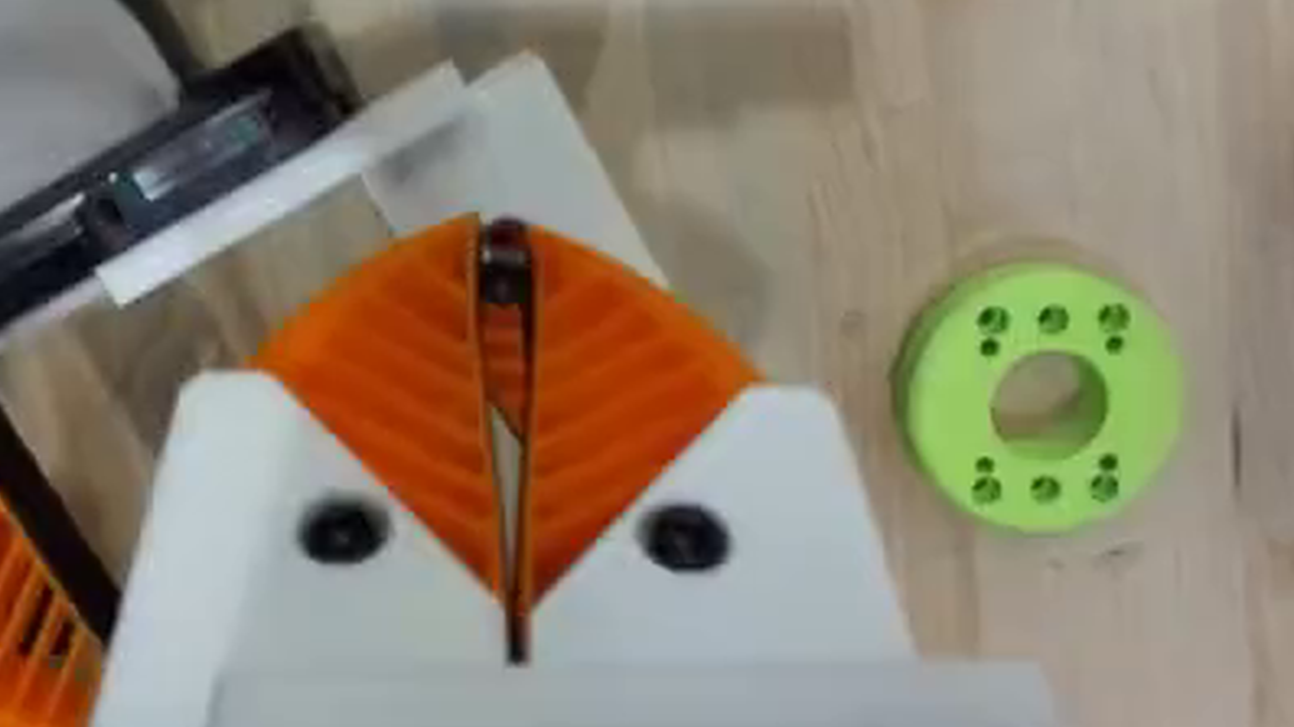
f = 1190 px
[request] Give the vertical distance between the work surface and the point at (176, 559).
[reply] Measured up from the work surface, the point at (176, 559) is at 30.0 cm.
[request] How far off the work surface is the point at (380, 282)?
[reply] Measured up from the work surface, the point at (380, 282) is at 25.3 cm.
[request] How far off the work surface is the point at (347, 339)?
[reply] The point at (347, 339) is 26.3 cm above the work surface.
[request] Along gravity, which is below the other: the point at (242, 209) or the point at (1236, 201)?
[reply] The one that's lower is the point at (1236, 201).
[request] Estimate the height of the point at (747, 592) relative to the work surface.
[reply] Measured up from the work surface, the point at (747, 592) is at 30.1 cm.
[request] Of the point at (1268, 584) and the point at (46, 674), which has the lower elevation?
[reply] Of the point at (1268, 584) and the point at (46, 674), the point at (1268, 584) is lower.
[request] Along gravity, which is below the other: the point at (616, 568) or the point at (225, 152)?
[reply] Of the point at (616, 568) and the point at (225, 152), the point at (225, 152) is lower.
